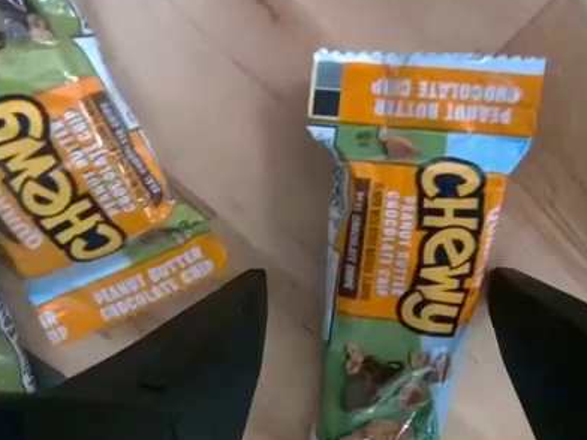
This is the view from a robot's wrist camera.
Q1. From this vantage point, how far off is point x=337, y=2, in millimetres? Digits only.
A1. 93

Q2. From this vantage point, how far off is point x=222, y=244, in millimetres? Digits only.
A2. 105

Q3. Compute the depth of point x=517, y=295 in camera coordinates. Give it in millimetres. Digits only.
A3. 89

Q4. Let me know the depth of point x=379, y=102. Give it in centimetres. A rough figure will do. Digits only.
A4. 9

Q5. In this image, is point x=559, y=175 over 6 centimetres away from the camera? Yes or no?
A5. Yes.

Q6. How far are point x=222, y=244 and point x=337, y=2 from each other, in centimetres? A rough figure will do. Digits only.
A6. 5

